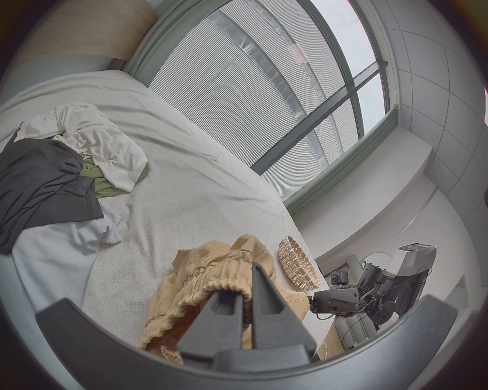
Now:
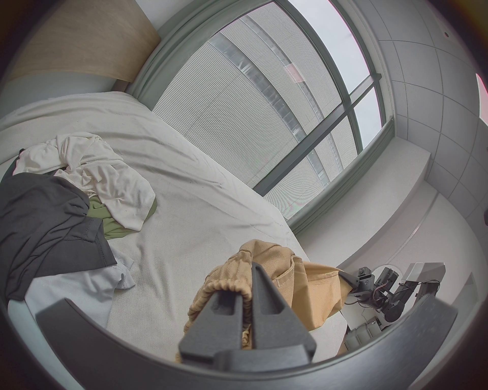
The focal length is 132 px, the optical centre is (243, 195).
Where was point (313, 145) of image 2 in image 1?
[313, 125]
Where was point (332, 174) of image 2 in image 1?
[331, 158]
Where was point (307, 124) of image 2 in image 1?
[309, 106]
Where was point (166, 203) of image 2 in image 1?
[159, 169]
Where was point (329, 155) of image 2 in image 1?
[329, 137]
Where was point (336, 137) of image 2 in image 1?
[338, 120]
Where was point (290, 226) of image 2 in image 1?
[286, 207]
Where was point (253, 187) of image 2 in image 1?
[250, 166]
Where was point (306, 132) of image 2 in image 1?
[308, 113]
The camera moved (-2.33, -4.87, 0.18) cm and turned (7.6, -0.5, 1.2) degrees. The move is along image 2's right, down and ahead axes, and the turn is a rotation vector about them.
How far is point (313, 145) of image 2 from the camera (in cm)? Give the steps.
In image 1: (313, 125)
Lens distortion: too large to triangulate
Estimated depth ~ 131.0 cm
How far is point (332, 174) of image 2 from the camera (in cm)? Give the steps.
In image 1: (331, 158)
Lens distortion: too large to triangulate
Estimated depth ~ 165.3 cm
